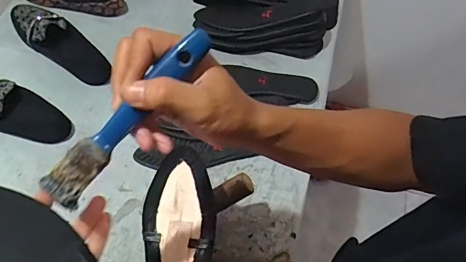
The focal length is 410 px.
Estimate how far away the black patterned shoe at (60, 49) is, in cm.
80.8
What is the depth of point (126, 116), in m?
0.285
